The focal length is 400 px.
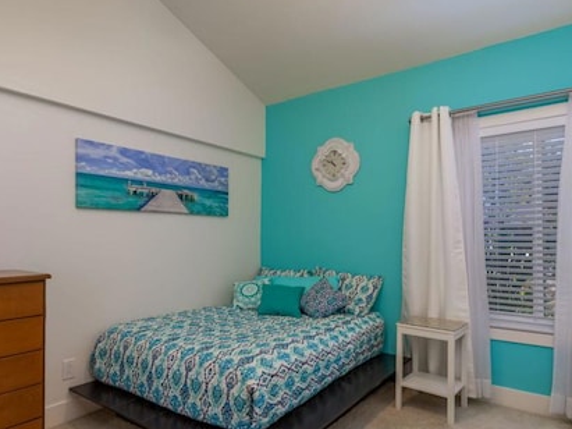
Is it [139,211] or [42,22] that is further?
[139,211]

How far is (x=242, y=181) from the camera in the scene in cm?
410

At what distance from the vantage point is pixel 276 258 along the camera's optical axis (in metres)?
4.16

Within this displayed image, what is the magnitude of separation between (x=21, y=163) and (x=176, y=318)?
1.50 meters

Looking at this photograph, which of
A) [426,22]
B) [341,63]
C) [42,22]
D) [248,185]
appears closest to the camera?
[42,22]

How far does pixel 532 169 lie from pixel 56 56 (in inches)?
131

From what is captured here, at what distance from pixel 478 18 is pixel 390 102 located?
0.86m

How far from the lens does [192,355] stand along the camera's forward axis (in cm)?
214

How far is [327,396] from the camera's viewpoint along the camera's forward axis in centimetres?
239

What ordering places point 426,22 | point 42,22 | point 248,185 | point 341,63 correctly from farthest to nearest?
point 248,185 > point 341,63 > point 426,22 > point 42,22

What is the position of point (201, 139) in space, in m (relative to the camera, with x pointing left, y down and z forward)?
(0.77, -0.66, 3.55)

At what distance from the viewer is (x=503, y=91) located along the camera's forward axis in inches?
120

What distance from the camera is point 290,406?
209 cm

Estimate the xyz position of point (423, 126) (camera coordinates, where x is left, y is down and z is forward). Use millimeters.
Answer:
(-1071, -686, 3252)

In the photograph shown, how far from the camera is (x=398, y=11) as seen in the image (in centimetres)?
293

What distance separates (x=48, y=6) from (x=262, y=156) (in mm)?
2285

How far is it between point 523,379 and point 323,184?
86.8 inches

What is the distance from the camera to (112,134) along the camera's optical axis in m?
2.90

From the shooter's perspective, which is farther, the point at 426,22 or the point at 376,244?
the point at 376,244

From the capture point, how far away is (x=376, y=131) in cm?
360

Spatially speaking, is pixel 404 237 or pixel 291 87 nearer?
pixel 404 237

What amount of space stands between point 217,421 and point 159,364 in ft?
1.70

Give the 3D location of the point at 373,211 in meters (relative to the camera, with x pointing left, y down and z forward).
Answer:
(-0.76, -0.02, 3.59)
